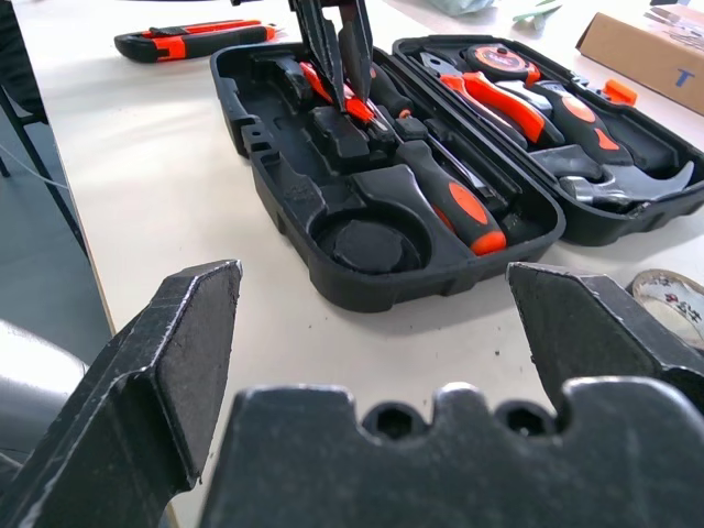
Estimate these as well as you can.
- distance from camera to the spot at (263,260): 22 centimeters
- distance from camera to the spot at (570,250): 24 centimeters
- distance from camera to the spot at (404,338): 19 centimeters
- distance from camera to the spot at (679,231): 27 centimeters
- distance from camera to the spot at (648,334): 6 centimeters
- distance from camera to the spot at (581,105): 33 centimeters
